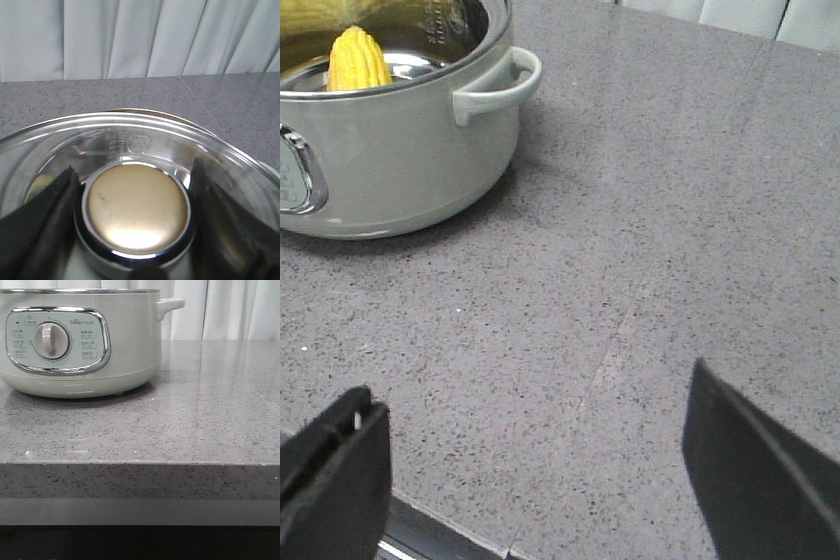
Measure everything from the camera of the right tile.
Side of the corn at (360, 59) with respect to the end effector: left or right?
Easy: left.
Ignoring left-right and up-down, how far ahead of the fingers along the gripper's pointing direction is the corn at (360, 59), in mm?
About 372 mm.
